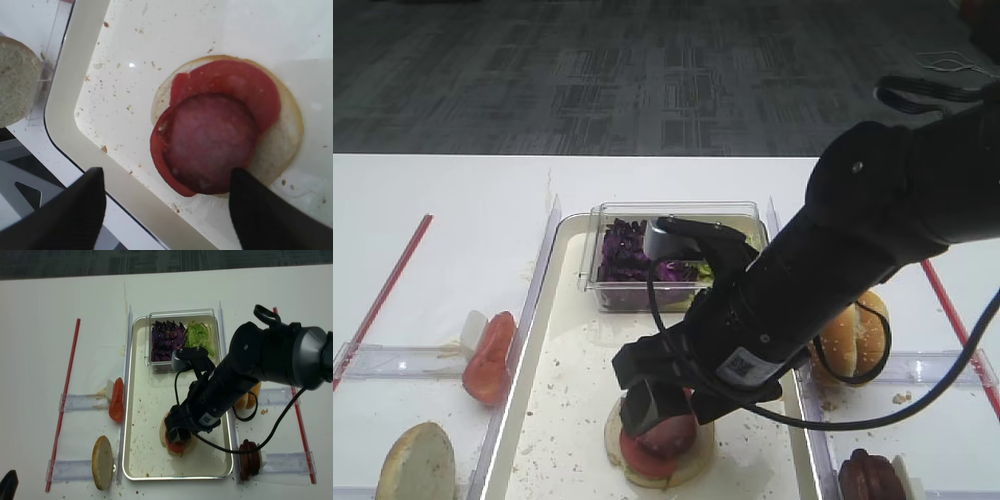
How far is the red tomato slice seen at (244, 83) from me, looking through this camera (cm)? Format: JSON
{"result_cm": 13.5}

Tell me: pixel (218, 27) or the pinkish-brown meat patty seen at (211, 140), which is nearer the camera? Format: JSON
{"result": "pinkish-brown meat patty seen at (211, 140)"}

Do you think pixel (236, 83) or pixel (85, 84) is closer to the camera? Format: JSON
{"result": "pixel (236, 83)"}

What's the depth of pixel (121, 231) in this frame (cm)? Format: JSON
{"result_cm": 23.2}

By what amount is pixel (175, 215) deeper than pixel (231, 62) (cm)? Format: JSON
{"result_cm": 5.6}

Based on this photo, what's the distance between the pinkish-brown meat patty seen at (211, 140) and pixel (315, 181) (cm)? Format: JSON
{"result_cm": 6.6}

What's the camera's distance to pixel (315, 181) (cm)? Format: JSON
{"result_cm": 14.6}

